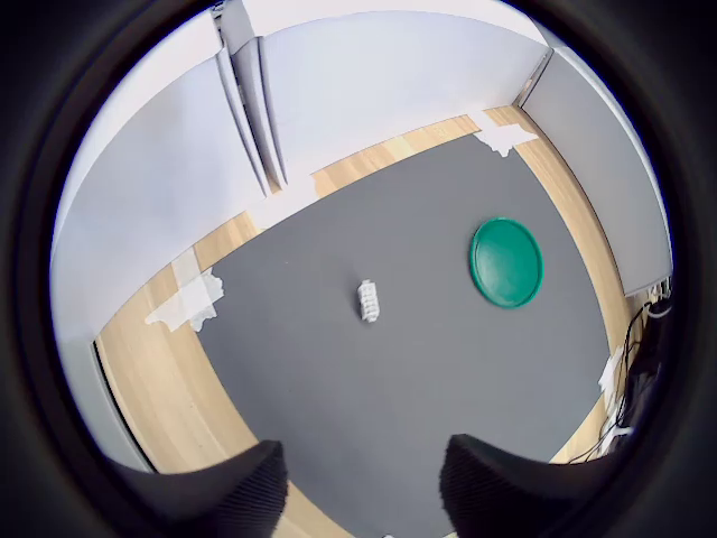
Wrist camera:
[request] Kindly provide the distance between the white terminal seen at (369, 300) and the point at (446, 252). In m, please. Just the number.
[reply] 0.085
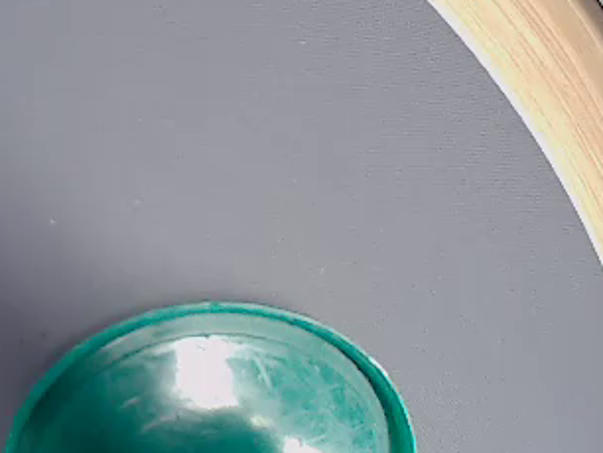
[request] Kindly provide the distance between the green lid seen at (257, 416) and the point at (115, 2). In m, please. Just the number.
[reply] 0.087
